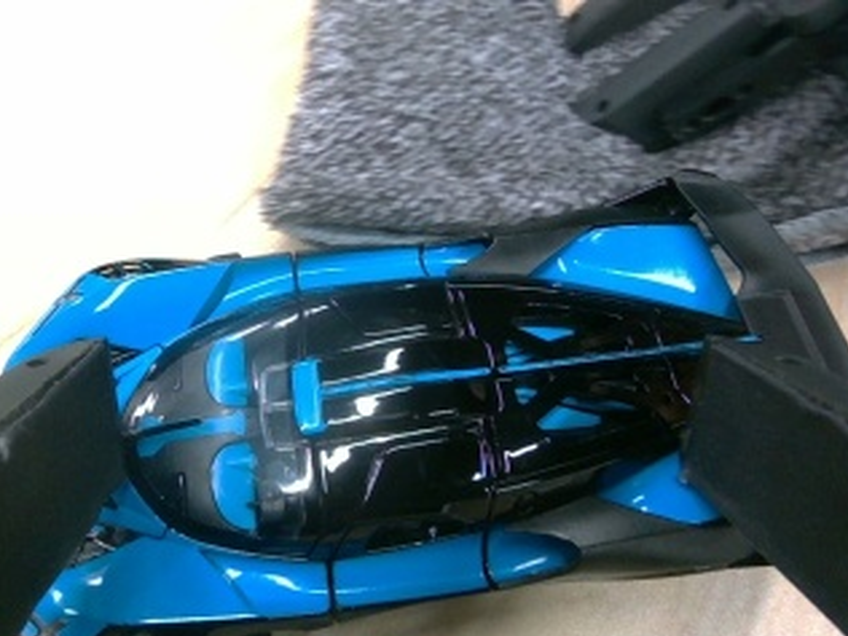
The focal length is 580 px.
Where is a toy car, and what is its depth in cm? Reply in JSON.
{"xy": [403, 409], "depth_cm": 8.8}
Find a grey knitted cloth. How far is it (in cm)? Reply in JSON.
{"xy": [441, 148], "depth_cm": 12.4}
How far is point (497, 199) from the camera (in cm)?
12.0
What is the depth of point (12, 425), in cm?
6.2
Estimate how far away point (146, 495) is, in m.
0.090
